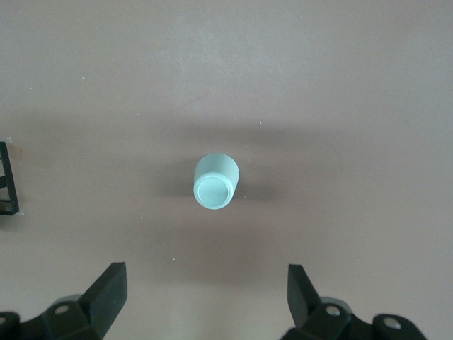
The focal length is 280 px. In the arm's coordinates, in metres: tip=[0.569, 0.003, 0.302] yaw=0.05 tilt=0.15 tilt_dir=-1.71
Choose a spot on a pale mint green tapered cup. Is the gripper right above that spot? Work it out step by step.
Pale mint green tapered cup: at (216, 178)
Where the gripper would land: (223, 169)
Gap right in the image ≈ -0.009 m
Gap up in the image ≈ -0.008 m
Image right, in the arm's axes = (cos(yaw), sin(yaw)) = (cos(0.05), sin(0.05)) = (0.999, 0.050)
Image up, in the arm's axes = (-sin(yaw), cos(yaw)) = (-0.050, 0.999)
Move = gap right × image right + gap up × image up = -0.009 × (0.999, 0.050) + (-0.008) × (-0.050, 0.999) = (-0.009, -0.008) m
Target = tip + move = (0.569, 0.003) + (-0.009, -0.008) = (0.560, -0.005) m
Length of the move = √((-0.009)² + (-0.008)²) = 0.012 m
Lined up (within 0.02 m)? 0.012 < 0.02, so yes
